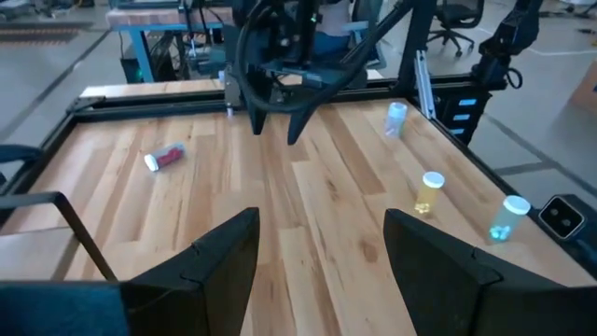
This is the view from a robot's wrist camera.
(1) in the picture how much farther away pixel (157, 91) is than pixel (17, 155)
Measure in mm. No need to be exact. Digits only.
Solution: 236
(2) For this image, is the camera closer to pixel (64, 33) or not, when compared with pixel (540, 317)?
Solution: no
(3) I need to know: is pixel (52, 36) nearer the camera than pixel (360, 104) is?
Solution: no
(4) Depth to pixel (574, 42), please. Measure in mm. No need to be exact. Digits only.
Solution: 3957
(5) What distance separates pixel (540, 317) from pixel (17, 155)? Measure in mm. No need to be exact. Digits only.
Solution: 656
